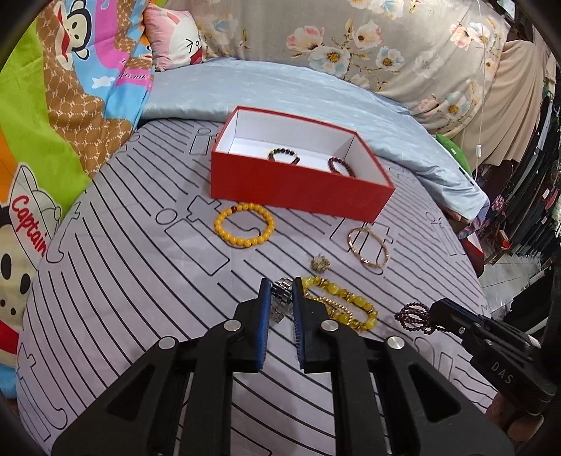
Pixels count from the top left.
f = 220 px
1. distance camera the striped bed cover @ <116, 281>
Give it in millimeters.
roughly 157 millimeters
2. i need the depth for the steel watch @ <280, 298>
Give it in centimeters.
roughly 13.2 centimeters
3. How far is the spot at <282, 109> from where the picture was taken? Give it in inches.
roughly 17.3 inches
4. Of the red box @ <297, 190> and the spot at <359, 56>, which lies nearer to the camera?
the red box @ <297, 190>
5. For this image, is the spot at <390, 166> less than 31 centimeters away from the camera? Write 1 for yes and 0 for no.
0
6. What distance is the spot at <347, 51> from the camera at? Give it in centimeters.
roughly 81.7 centimeters
